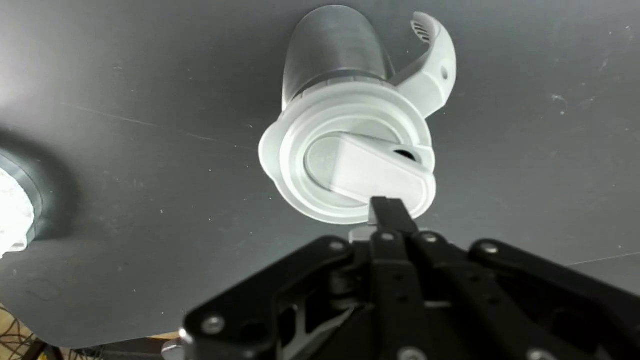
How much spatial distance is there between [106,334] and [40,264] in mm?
185

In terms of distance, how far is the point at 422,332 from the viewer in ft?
0.247

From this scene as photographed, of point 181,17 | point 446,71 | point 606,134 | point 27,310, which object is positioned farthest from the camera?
point 27,310

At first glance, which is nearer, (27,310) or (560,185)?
(560,185)

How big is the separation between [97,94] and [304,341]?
16.68 inches

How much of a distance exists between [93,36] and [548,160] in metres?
0.554

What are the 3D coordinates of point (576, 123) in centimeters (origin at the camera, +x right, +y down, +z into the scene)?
(30.9, -7.1, 44.7)

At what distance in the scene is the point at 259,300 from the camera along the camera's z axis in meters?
0.094

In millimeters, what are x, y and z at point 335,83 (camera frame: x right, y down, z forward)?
(6, -47, 177)

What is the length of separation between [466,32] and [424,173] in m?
0.279

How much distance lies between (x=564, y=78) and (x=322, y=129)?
370mm

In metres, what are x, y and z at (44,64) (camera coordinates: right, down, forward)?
(-0.300, -0.127, 0.398)

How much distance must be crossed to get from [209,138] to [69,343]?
0.534m

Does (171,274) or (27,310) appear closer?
(171,274)

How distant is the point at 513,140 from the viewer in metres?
0.458

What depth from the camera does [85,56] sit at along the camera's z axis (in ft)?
1.291

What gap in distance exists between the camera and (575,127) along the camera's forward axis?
44.9 cm

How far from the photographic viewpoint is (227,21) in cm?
37.6

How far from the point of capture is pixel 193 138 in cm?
45.0

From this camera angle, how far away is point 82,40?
38.5 cm

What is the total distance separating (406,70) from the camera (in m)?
0.200

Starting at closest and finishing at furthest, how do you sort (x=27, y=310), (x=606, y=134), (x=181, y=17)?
(x=181, y=17), (x=606, y=134), (x=27, y=310)
